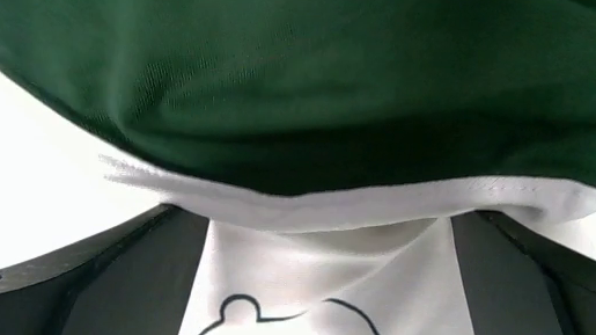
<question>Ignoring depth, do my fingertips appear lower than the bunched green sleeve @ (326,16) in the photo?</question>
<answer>yes</answer>
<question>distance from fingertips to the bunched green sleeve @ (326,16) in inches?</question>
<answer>2.3 inches</answer>
